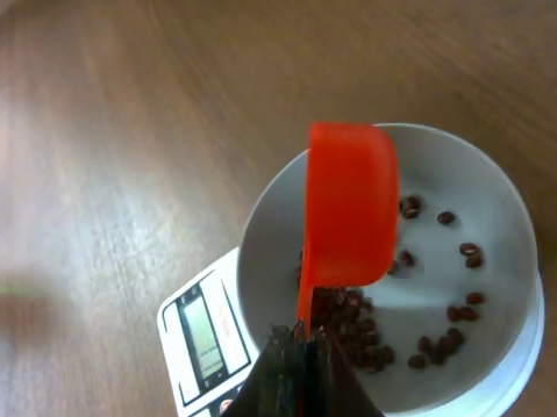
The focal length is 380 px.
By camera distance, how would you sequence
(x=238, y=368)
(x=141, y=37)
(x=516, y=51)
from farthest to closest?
(x=141, y=37) > (x=516, y=51) > (x=238, y=368)

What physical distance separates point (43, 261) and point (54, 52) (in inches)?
13.73

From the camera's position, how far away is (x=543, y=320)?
16.5 centimetres

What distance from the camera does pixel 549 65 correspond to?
0.234m

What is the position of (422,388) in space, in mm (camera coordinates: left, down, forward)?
(-56, 70, 141)

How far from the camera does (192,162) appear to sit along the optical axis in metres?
0.345

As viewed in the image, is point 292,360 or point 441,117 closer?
point 292,360

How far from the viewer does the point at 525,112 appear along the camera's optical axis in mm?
229

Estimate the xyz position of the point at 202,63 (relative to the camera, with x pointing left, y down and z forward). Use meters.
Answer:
(0.078, -0.152, 0.401)

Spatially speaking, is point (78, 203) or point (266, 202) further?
point (78, 203)

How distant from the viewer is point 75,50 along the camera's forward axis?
0.543 metres

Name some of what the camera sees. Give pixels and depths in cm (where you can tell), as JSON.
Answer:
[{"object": "bowl", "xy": [470, 174], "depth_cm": 15.3}, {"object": "red scoop", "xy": [350, 209]}]

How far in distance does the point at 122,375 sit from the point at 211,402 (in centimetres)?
9.5

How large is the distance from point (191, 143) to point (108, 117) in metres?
0.139

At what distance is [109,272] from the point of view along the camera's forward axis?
1.096 feet

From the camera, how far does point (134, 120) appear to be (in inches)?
16.19

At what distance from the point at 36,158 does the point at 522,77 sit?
0.504 m

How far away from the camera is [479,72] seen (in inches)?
10.01
